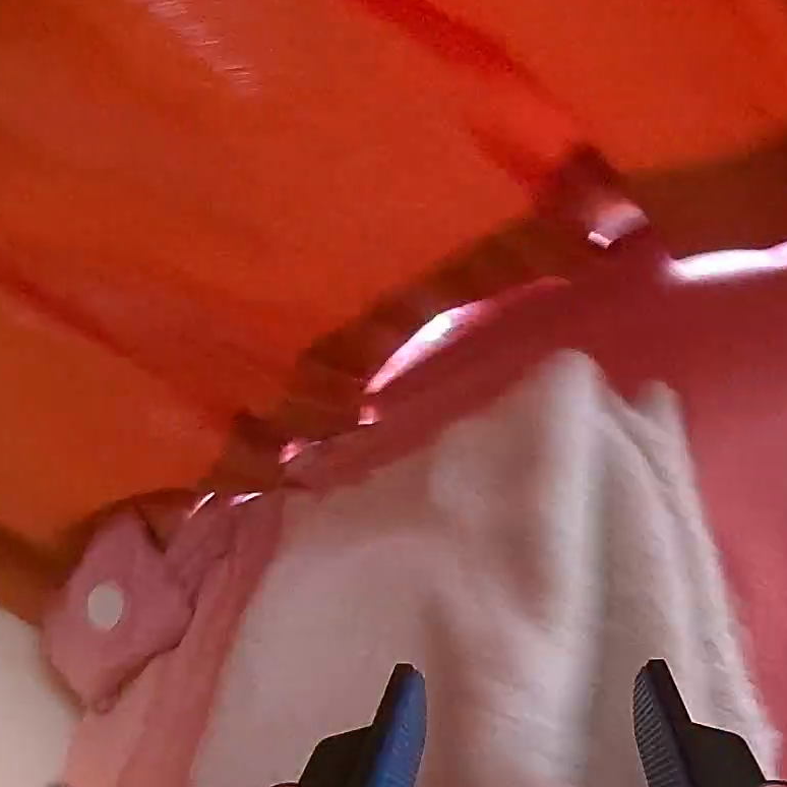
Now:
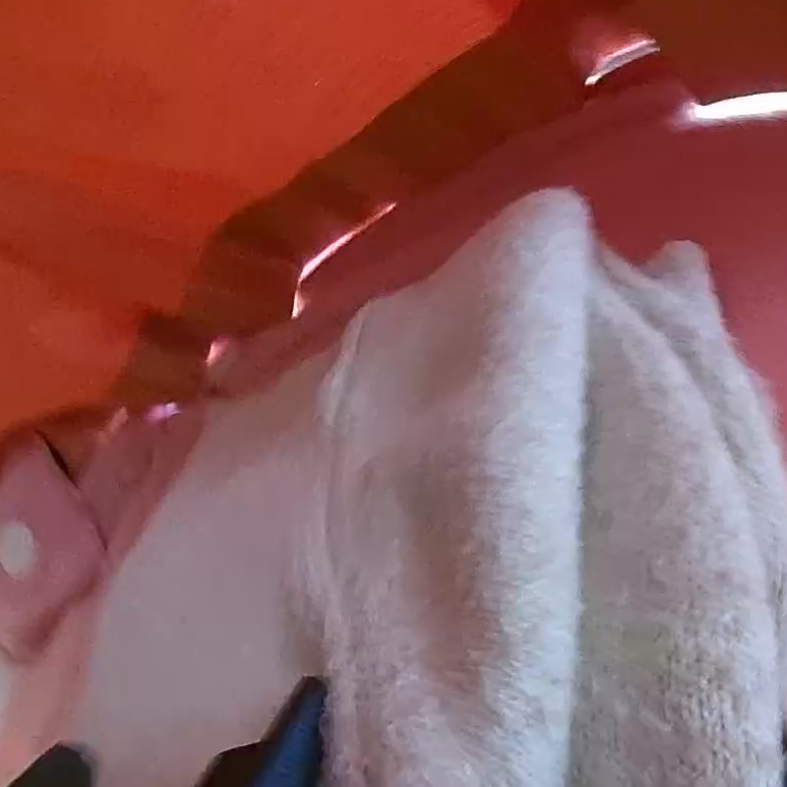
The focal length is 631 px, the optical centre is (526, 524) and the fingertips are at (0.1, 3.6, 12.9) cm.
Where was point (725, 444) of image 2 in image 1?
[680, 532]
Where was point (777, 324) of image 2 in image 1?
[720, 434]
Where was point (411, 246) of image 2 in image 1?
[462, 372]
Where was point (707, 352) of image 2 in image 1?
[671, 466]
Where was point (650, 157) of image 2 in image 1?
[641, 310]
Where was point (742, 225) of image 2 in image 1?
[700, 370]
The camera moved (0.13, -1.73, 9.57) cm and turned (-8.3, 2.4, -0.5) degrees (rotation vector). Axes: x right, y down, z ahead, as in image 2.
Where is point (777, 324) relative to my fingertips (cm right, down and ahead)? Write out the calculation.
Match in image 1: (720, 434)
Lens distortion: too large to triangulate
Depth ≈ 16.3 cm
Right of the camera ≈ 7.1 cm
Down from the camera ≈ -5.7 cm
Offset = (right, down, depth) − fingertips = (7.1, -5.7, 16.3) − (0.1, 3.6, 12.9) = (7.0, -9.3, 3.4) cm
Is that point where the fingertips would close? no
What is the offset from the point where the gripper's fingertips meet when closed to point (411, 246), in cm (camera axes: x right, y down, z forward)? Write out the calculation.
Match in image 1: (462, 372)
Lens distortion: too large to triangulate
Depth ≈ 31.0 cm
Right of the camera ≈ -6.1 cm
Down from the camera ≈ -14.9 cm
Offset = (right, down, depth) − fingertips = (-6.1, -14.9, 31.0) − (0.1, 3.6, 12.9) = (-6.2, -18.5, 18.1) cm
Is that point where the fingertips would close? no
